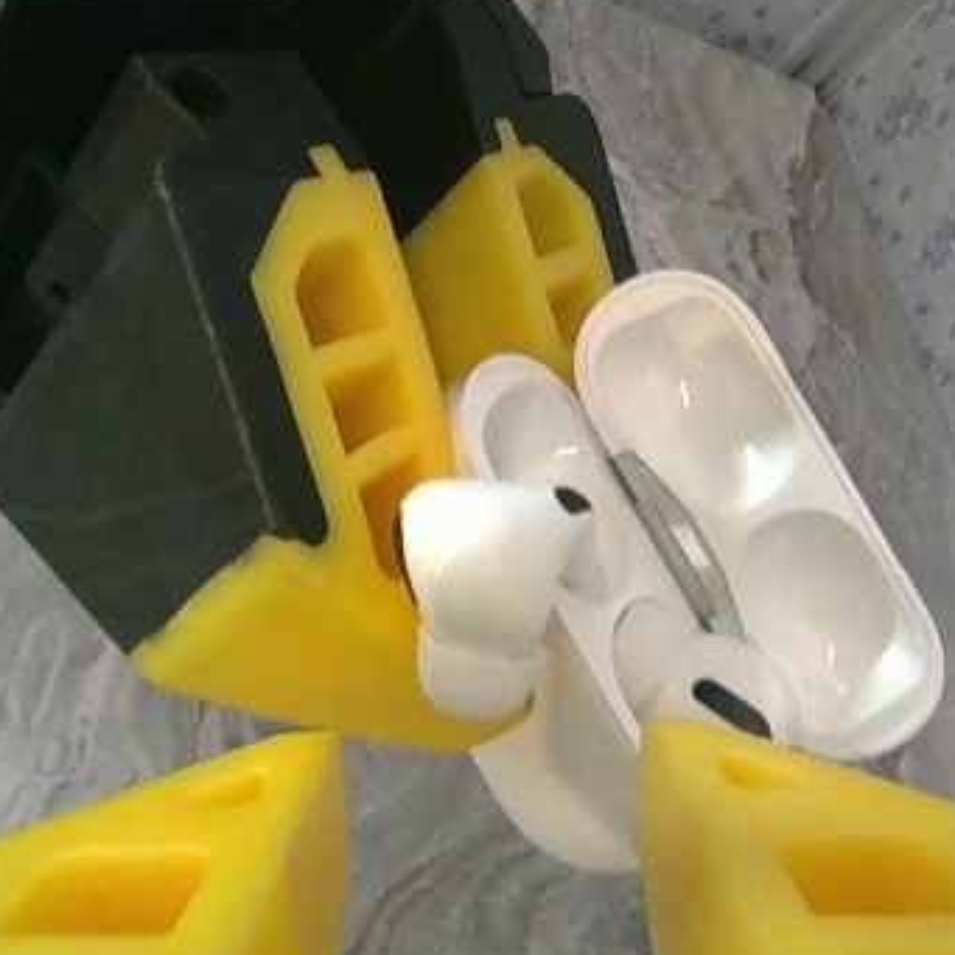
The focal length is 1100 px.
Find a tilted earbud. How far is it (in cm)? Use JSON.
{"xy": [483, 589], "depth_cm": 9.4}
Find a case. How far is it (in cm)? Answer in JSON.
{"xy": [569, 777], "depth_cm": 10.4}
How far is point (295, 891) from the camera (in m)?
0.073
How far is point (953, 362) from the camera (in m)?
0.672
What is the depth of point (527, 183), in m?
0.131
